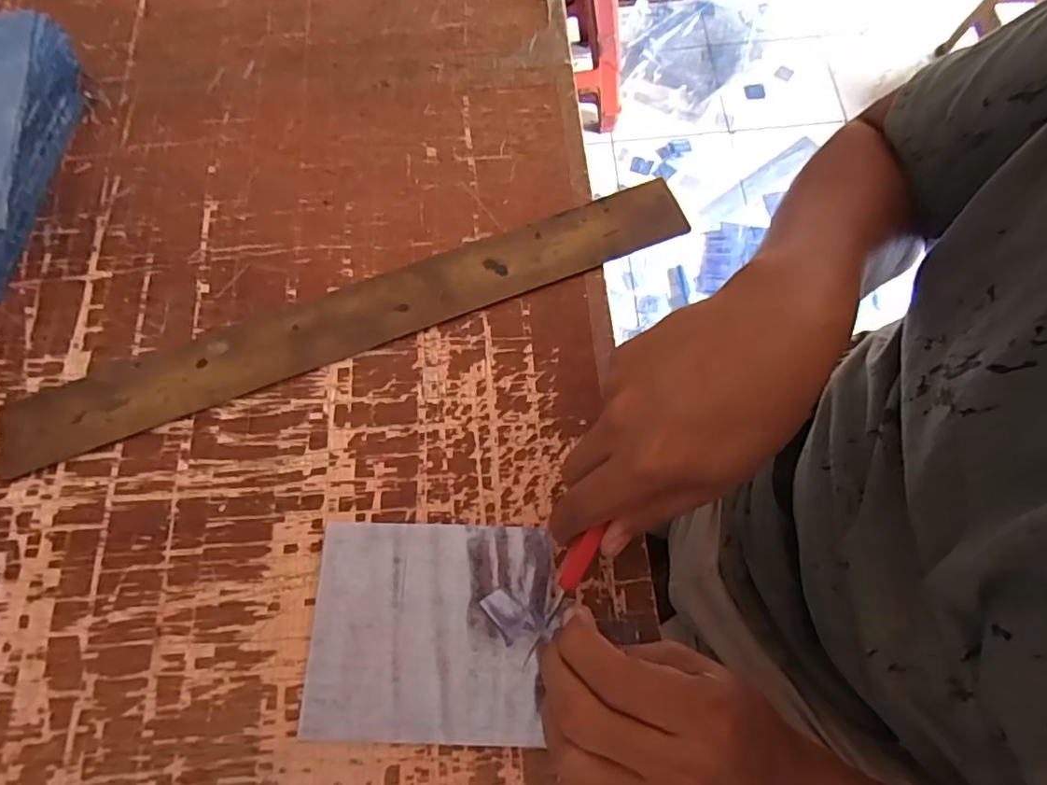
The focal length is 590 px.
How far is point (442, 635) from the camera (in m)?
0.308
